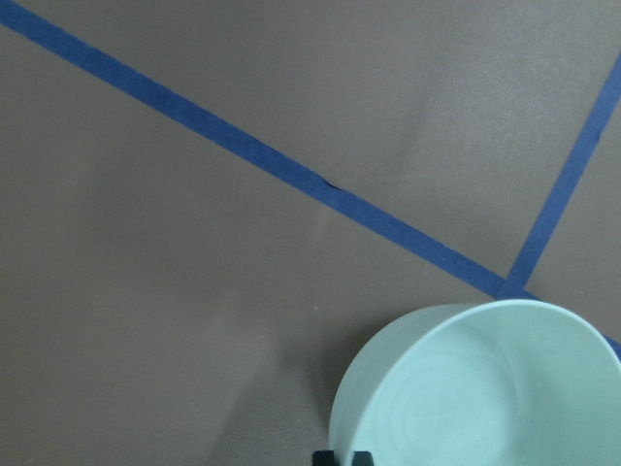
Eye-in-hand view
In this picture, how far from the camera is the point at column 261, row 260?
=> 18.9 cm.
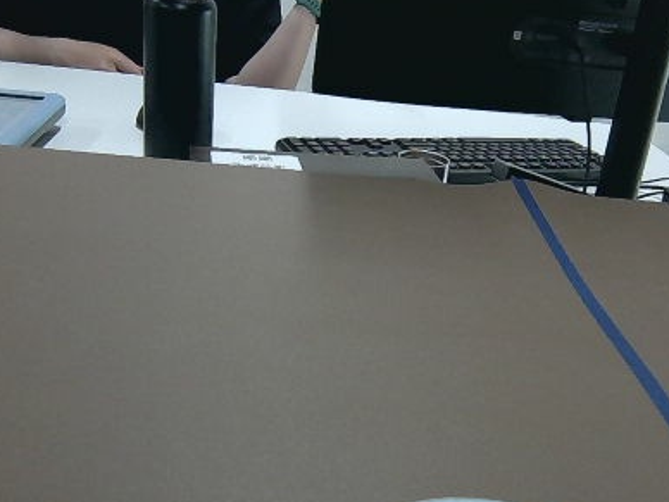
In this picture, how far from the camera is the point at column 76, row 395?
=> 33.2 cm.
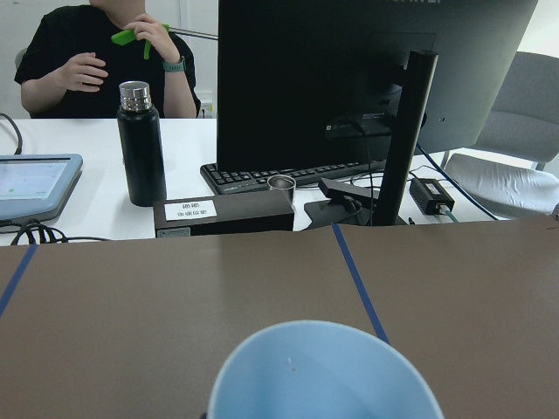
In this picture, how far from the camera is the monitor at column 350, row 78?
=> 60.0 cm.
